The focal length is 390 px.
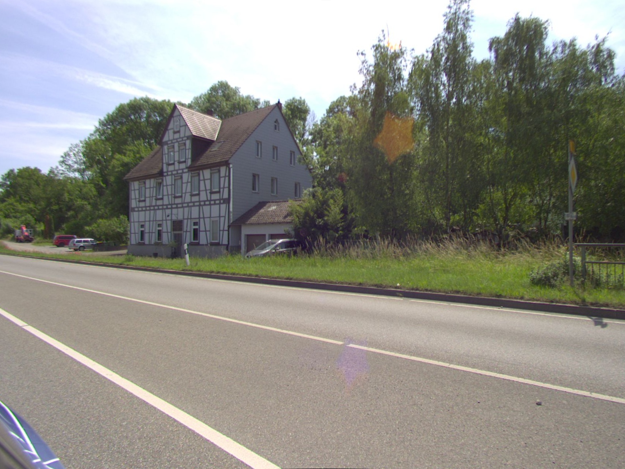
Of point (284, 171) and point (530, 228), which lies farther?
point (284, 171)

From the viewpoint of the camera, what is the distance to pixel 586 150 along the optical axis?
15.9 m

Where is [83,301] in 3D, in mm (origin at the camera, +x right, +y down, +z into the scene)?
(-5414, 1532, 9485)

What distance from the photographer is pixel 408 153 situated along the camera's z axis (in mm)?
21580

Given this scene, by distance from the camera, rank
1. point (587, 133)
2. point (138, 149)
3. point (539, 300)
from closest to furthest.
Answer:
1. point (539, 300)
2. point (587, 133)
3. point (138, 149)

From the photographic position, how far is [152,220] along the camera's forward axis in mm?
40283

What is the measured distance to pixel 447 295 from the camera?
830cm

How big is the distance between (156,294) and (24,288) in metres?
5.04

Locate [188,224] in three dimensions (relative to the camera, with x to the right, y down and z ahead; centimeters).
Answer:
(-1143, -92, 3657)

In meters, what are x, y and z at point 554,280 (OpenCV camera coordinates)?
(5.00, 0.93, 7.85)

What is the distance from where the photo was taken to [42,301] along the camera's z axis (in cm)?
932

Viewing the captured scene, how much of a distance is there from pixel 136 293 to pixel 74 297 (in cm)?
139

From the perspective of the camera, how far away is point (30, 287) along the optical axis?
40.7ft

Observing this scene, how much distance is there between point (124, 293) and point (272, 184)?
28.4 meters

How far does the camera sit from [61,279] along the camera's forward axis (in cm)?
1477

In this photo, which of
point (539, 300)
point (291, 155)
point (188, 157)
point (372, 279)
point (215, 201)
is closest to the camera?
point (539, 300)

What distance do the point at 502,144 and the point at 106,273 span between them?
61.1ft

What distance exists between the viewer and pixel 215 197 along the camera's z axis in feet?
113

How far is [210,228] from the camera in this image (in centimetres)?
3460

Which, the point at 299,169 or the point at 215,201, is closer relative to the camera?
the point at 215,201

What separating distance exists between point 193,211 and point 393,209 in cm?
2110

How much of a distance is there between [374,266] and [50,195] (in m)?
88.0

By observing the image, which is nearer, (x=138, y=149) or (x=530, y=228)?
(x=530, y=228)
